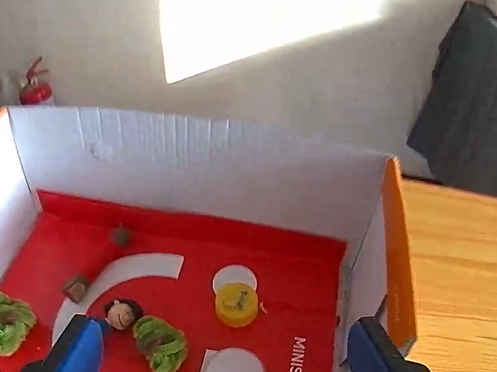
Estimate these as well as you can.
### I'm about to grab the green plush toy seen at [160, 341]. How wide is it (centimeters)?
2.7 cm

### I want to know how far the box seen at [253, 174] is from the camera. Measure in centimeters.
27.7 cm

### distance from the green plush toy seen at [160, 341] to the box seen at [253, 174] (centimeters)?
12.6 cm

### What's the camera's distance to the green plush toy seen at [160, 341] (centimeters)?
24.8 cm

